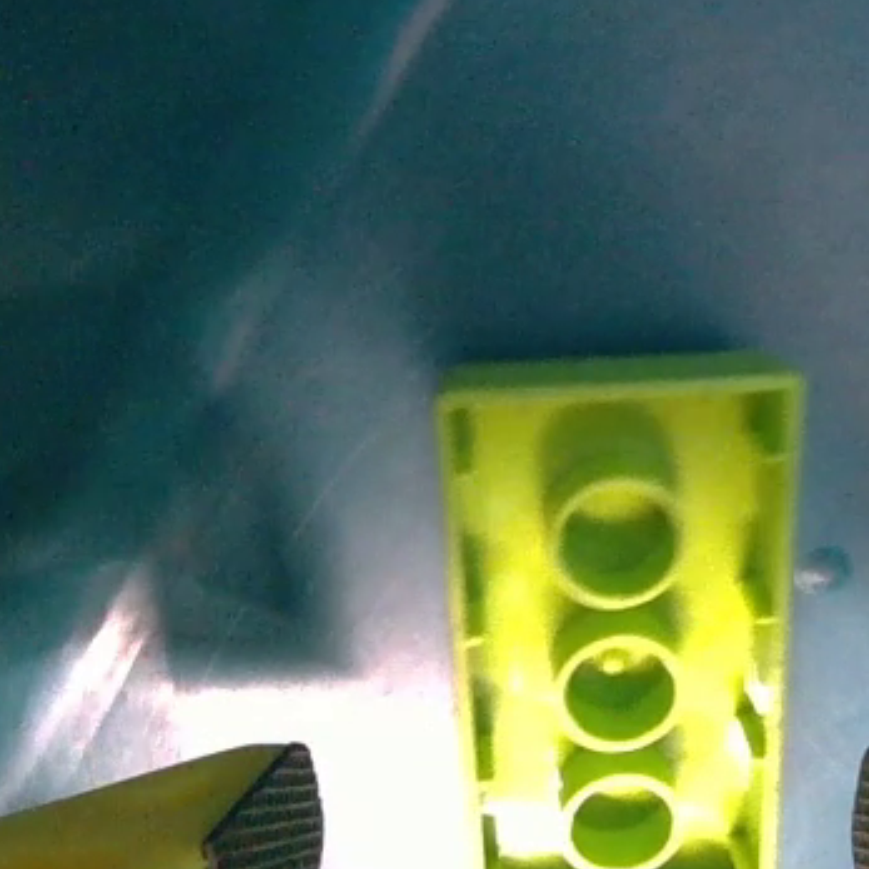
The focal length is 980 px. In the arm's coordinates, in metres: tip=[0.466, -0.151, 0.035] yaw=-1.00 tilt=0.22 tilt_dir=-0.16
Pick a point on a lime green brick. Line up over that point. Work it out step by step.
Lime green brick: at (617, 654)
Going straight down, the gripper lands at: (580, 771)
Error right in the image ≈ 0.005 m
Error up in the image ≈ 0.011 m
Image right, in the arm's axes = (cos(yaw), sin(yaw)) = (cos(-1.00), sin(-1.00)) = (0.540, -0.841)
Image up, in the arm's axes = (-sin(yaw), cos(yaw)) = (0.841, 0.540)
Move = error right * image right + error up * image up = 0.005 * (0.540, -0.841) + 0.011 * (0.841, 0.540) = (0.012, 0.002) m
Goal = tip + move = (0.466, -0.151) + (0.012, 0.002) = (0.478, -0.149) m
Distance to move = sqrt(0.012^2 + 0.002^2) = 0.012 m
Already lined up (within 0.02 m)? 0.012 < 0.02, so yes
